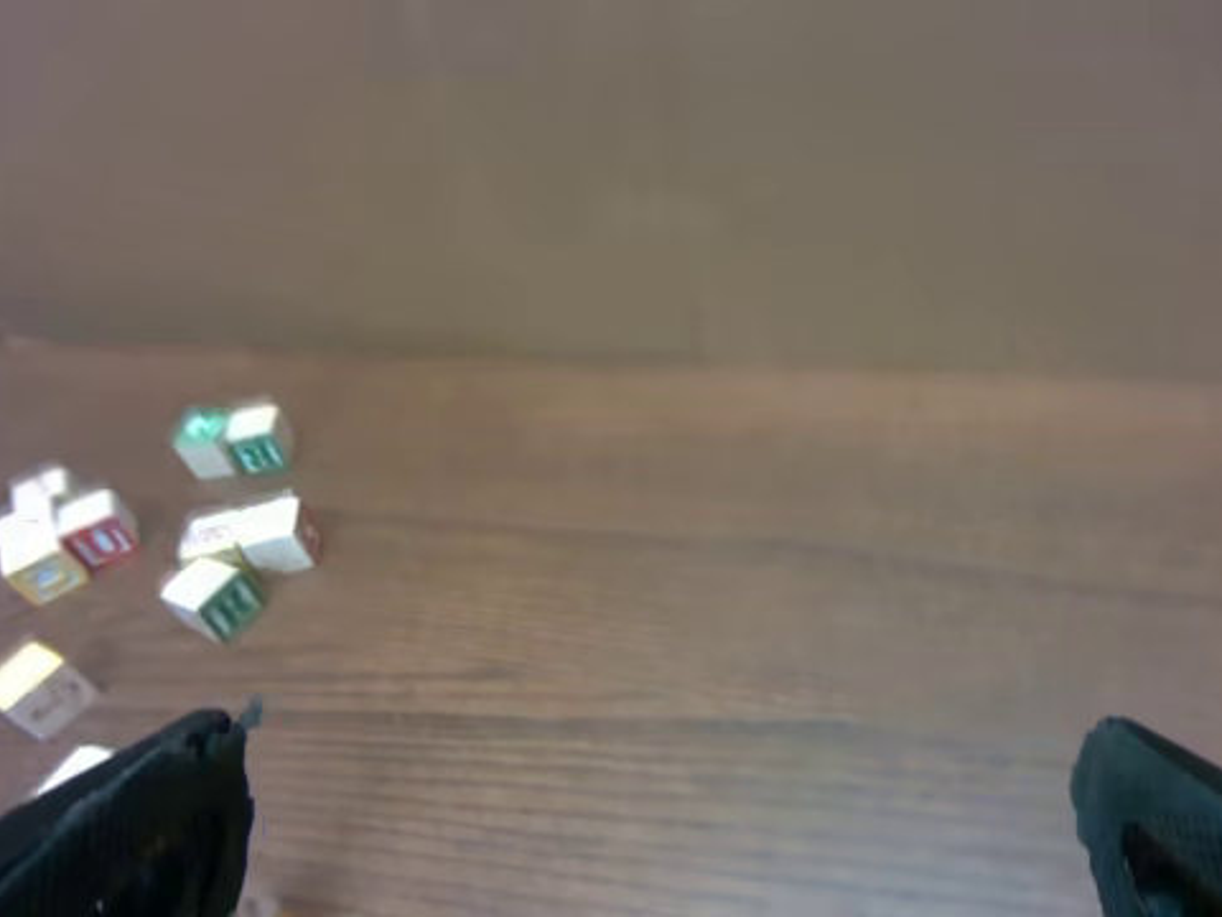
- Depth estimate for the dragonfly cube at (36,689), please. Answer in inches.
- roughly 15in
